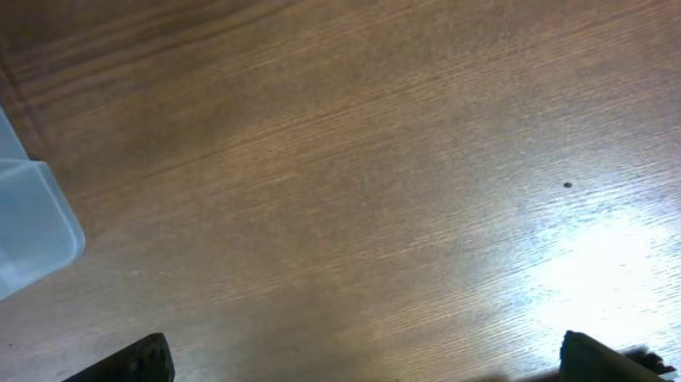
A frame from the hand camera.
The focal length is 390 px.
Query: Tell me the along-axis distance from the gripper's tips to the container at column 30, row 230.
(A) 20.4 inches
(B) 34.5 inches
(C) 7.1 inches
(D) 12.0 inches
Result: C
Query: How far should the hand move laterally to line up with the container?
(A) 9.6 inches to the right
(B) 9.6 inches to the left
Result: B
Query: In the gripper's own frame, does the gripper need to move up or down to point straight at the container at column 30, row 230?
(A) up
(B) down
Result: B
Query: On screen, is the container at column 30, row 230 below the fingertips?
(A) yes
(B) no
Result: B
